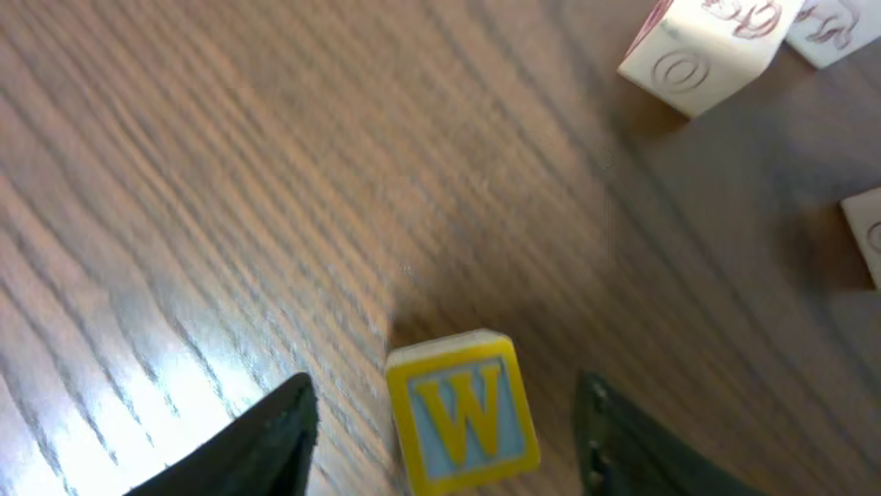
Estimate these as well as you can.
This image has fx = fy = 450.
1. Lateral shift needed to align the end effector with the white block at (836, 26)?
It comes to 12.3 cm to the right.
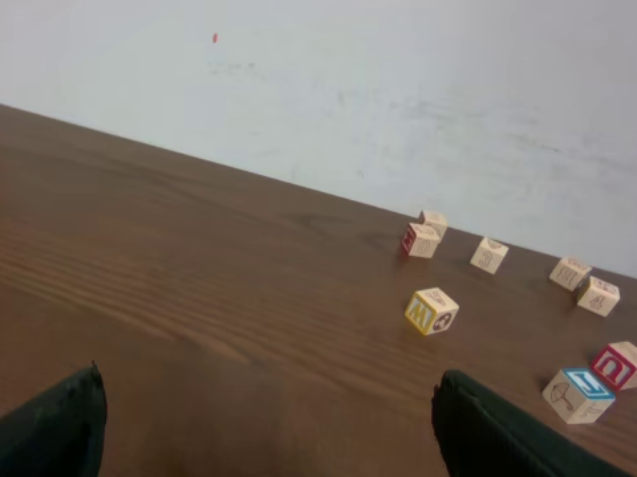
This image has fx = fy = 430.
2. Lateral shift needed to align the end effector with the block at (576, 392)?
It comes to 23.5 cm to the right.
